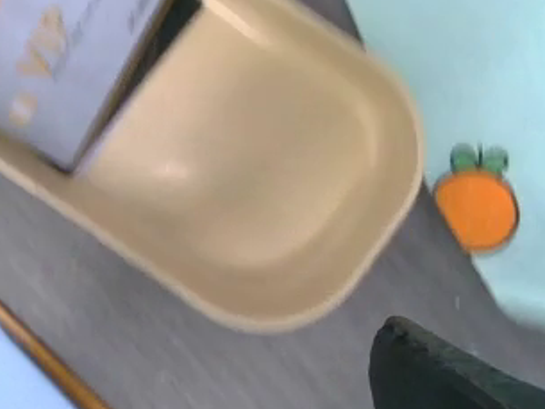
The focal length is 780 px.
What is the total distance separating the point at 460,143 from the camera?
30.8cm

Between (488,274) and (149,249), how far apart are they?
0.125 m

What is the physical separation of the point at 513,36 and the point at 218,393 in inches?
6.95

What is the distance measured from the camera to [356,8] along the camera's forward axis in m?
0.303

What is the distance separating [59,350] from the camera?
30.1cm

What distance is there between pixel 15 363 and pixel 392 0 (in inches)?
7.89

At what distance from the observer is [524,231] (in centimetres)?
30.4

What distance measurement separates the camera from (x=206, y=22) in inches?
11.66

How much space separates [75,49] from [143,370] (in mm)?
128

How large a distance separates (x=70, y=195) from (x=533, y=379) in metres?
0.193

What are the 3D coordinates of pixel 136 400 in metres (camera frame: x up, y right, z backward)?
(-0.079, -0.055, -0.304)

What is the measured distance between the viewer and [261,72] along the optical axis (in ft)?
0.980

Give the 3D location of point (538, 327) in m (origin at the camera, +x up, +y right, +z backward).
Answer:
(-0.048, 0.102, -0.316)

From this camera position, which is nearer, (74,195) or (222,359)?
(74,195)

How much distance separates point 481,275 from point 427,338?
0.191m

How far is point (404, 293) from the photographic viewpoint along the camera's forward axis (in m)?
0.311

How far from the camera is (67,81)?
11.23 inches

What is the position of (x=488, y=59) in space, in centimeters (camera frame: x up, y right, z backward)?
(5.4, 7.9, -30.7)

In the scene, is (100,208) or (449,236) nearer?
(100,208)

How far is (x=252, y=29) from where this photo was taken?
0.972 ft
